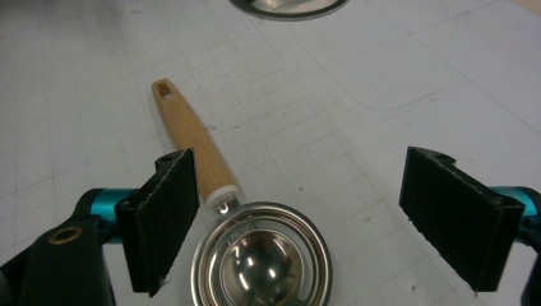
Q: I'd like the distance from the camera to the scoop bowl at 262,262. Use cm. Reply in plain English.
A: 14.4cm from the camera.
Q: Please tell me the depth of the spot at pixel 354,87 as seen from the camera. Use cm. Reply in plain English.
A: Close to 22.9cm.
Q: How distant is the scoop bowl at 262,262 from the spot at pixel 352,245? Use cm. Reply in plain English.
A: Just about 5.5cm.
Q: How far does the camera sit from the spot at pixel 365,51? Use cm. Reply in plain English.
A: Around 25.2cm.
